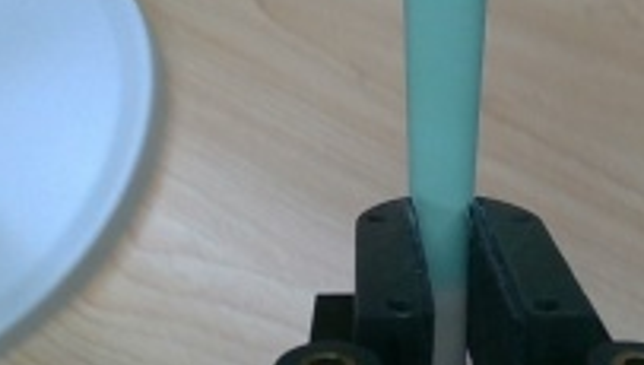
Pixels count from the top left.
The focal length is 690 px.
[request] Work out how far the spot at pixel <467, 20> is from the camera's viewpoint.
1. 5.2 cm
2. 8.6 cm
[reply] 2
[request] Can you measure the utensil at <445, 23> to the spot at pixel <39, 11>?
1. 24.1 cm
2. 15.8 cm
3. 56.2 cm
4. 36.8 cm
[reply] 1
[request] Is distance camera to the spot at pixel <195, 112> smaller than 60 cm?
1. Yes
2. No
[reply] 1
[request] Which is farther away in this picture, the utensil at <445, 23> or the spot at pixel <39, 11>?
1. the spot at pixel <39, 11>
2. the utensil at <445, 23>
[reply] 1
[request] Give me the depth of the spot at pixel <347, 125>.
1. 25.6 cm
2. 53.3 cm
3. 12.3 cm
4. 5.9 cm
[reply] 1
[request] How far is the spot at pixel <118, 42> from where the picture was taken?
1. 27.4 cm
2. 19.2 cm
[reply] 1
